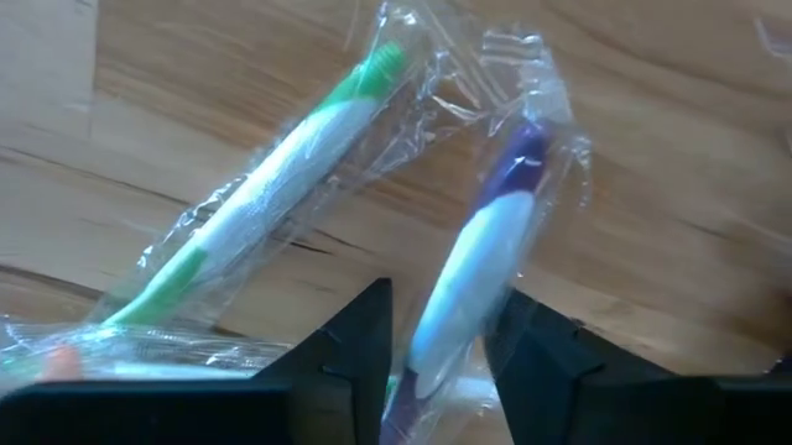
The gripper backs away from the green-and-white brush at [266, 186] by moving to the right.
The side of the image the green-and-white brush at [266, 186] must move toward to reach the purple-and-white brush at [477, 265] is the right.
